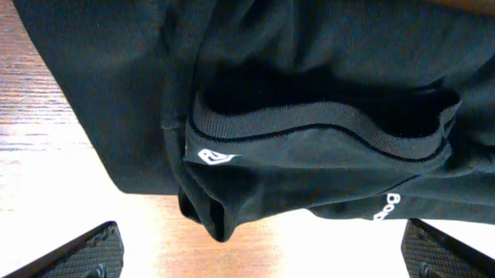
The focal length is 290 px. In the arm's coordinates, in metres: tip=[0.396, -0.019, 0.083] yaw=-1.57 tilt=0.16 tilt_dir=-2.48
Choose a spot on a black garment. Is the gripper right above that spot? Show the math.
Black garment: pixel (351, 94)
Spot straight below the gripper: (252, 142)
Gap right in the image ≈ 0.060 m
Gap up in the image ≈ 0.007 m
Image right, in the arm's axes = (cos(yaw), sin(yaw)) = (cos(-1.57), sin(-1.57)) = (0.001, -1.000)
Image up, in the arm's axes = (-sin(yaw), cos(yaw)) = (1.000, 0.001)
Move = gap right × image right + gap up × image up = 0.060 × (0.001, -1.000) + 0.007 × (1.000, 0.001) = (0.007, -0.060) m
Goal = tip + move = (0.396, -0.019) + (0.007, -0.060) = (0.403, -0.079) m
Distance to move = √(0.007² + (-0.060)²) = 0.060 m
Lined up (within 0.02 m)? 0.060 ≥ 0.02, so no
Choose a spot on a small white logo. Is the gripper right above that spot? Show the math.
Small white logo: pixel (213, 158)
Spot straight below the gripper: (252, 142)
Gap right in the image ≈ -0.020 m
Gap up in the image ≈ -0.013 m
Image right, in the arm's axes = (cos(yaw), sin(yaw)) = (cos(-1.57), sin(-1.57)) = (0.001, -1.000)
Image up, in the arm's axes = (-sin(yaw), cos(yaw)) = (1.000, 0.001)
Move = gap right × image right + gap up × image up = -0.020 × (0.001, -1.000) + (-0.013) × (1.000, 0.001) = (-0.013, 0.020) m
Goal = tip + move = (0.396, -0.019) + (-0.013, 0.020) = (0.383, 0.001) m
Distance to move = √((-0.013)² + 0.020²) = 0.024 m
Lined up (within 0.02 m)? 0.024 ≥ 0.02, so no
